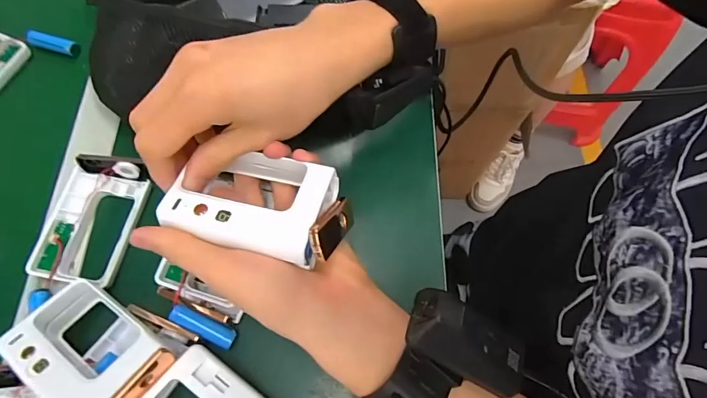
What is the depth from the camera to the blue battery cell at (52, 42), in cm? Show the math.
Edges: (25, 35), (79, 51)
True size across the line of sight ≈ 5.8 cm
Size in pixels = √((79 - 25)² + (51 - 35)²) = 56 px
Focal length ≈ 400 px
Distance from the camera = focal length · true size / size in pixels = 400 · 5.8 / 56 = 41.4 cm
